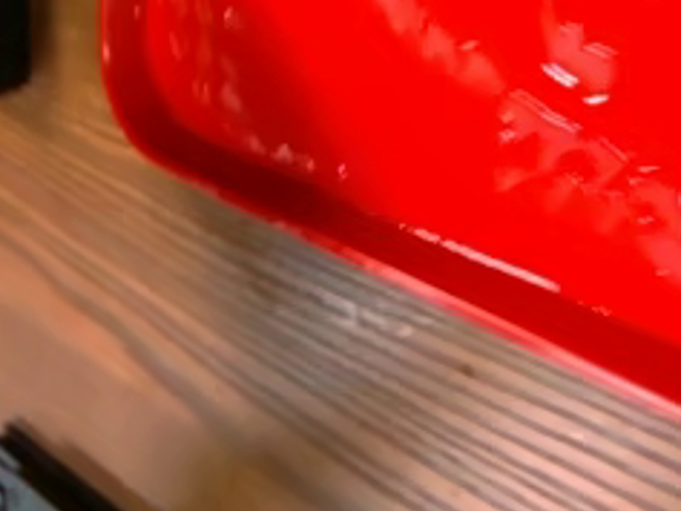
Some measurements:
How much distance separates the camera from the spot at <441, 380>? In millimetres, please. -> Measured from the camera, the spot at <441, 380> is 339 millimetres away.
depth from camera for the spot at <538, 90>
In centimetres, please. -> Along the camera's viewing axis, the spot at <538, 90> is 27.6 centimetres out.
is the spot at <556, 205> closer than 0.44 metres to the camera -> Yes.
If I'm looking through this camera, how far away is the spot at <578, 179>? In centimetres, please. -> The range from the camera to the spot at <578, 179> is 27.4 centimetres.
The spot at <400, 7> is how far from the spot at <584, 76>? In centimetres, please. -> Measured in 3D, the distance from the spot at <584, 76> to the spot at <400, 7> is 7.3 centimetres.
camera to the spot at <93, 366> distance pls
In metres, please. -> The spot at <93, 366> is at a depth of 0.518 metres.
